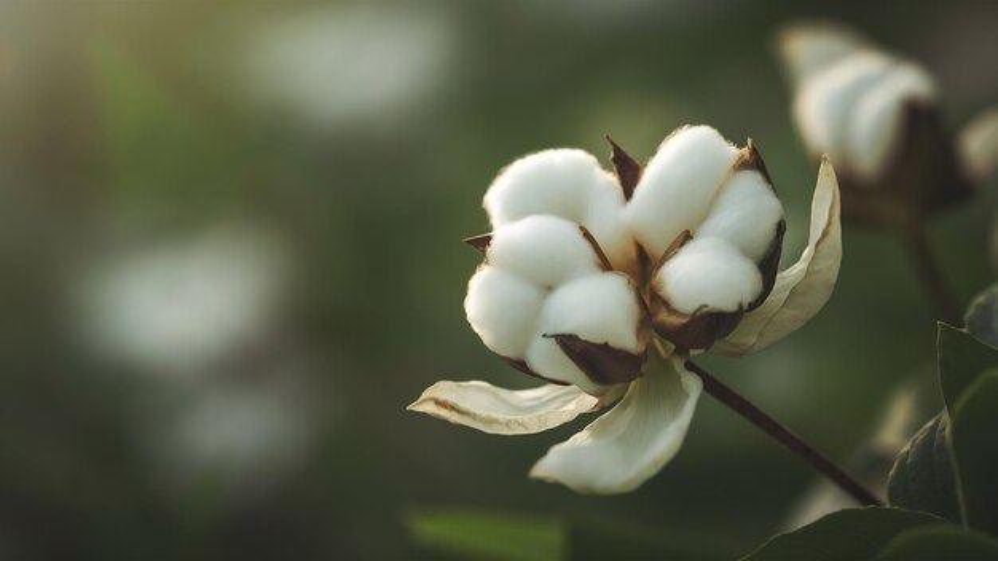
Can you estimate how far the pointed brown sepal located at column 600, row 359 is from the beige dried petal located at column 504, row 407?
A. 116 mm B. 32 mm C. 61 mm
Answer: B
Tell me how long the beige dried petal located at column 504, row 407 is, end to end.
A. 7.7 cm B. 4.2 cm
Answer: B
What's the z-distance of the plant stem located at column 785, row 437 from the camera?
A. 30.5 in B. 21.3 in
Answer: B
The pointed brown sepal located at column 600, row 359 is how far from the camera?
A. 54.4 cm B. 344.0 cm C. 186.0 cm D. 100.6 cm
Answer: A
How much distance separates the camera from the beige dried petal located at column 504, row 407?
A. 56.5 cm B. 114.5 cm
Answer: A
